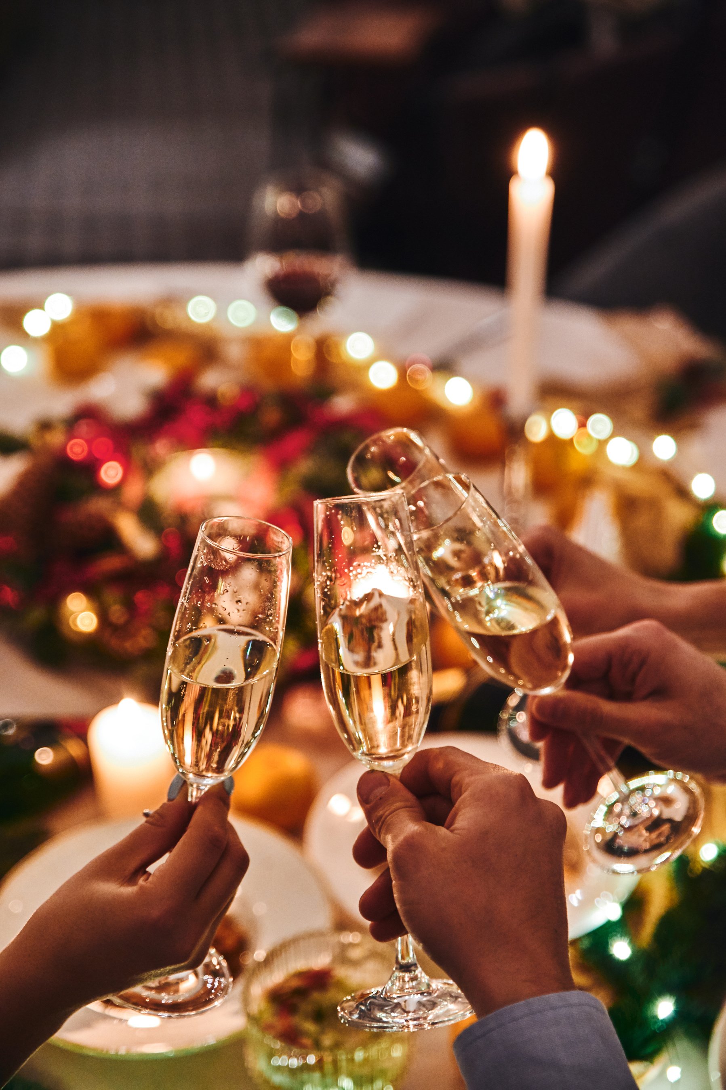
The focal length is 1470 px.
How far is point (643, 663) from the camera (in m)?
0.755
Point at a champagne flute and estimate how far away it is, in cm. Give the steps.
Pixel: (376, 696)
Edge pixels: (359, 496), (411, 1028)
Size in pixels = sqrt((411 - 359)**2 + (1028 - 496)**2) = 535 px
Physical size ~ 24.5 cm
Distance from the camera = focal length * physical size / size in pixels = 1470 * 24.5 / 535 = 67.3 cm
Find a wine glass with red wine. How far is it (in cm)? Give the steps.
Pixel: (300, 237)
Edge pixels: (297, 170), (303, 317)
Size in pixels = sqrt((303 - 297)**2 + (317 - 170)**2) = 147 px
Physical size ~ 12.5 cm
Distance from the camera = focal length * physical size / size in pixels = 1470 * 12.5 / 147 = 125.0 cm
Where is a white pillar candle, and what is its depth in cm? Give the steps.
Pixel: (527, 266)
Edge pixels: (520, 419), (533, 128)
Size in pixels = sqrt((533 - 520)**2 + (419 - 128)**2) = 291 px
Physical size ~ 19.3 cm
Distance from the camera = focal length * physical size / size in pixels = 1470 * 19.3 / 291 = 97.5 cm
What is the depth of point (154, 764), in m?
0.803
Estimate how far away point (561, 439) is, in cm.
110.0
